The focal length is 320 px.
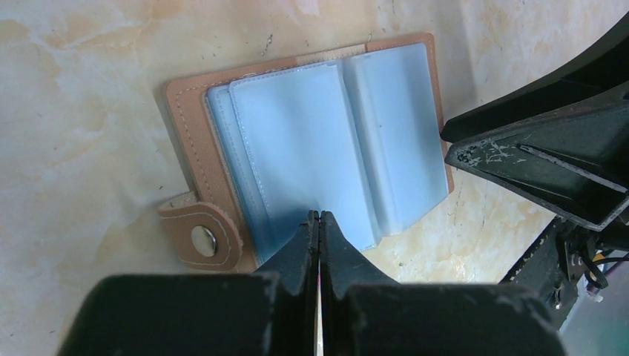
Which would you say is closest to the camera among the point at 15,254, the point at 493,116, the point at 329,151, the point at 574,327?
the point at 15,254

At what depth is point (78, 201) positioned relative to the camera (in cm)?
10.6

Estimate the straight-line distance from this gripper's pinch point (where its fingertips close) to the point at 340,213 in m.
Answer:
0.014

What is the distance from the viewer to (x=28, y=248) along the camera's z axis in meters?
0.099

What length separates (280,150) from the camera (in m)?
0.139

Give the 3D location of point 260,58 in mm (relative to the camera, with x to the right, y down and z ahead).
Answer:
(-26, -52, 139)

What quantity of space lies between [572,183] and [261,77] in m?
0.163

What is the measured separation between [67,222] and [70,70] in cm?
4.9

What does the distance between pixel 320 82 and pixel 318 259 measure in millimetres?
86

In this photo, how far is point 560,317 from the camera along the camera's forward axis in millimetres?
344

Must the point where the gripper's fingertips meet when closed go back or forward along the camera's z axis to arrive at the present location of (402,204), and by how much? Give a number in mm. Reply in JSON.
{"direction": "forward", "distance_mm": 30}

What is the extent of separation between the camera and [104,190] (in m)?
0.110

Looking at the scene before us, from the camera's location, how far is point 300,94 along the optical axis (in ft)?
0.464

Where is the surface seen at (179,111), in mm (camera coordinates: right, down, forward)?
(-53, -25, 119)

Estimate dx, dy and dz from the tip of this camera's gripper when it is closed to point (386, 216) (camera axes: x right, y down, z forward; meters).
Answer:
(0.036, 0.001, 0.025)

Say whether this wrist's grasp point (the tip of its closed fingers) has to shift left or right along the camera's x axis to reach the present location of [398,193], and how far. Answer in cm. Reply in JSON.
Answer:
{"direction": "right", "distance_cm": 4.4}

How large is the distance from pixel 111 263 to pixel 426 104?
17.3cm

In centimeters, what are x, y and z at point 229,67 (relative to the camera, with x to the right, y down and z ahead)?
(-3.7, -4.6, 13.1)

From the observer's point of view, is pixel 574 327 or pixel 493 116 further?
pixel 574 327

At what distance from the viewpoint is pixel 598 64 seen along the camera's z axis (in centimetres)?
16.4

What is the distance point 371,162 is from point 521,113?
97 mm

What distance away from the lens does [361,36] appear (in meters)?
0.170

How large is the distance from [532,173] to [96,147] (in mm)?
196

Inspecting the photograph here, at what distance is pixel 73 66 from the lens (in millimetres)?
102

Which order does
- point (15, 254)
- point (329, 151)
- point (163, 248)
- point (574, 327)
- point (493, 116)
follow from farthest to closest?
1. point (574, 327)
2. point (493, 116)
3. point (329, 151)
4. point (163, 248)
5. point (15, 254)

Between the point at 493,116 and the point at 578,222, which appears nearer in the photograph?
the point at 578,222
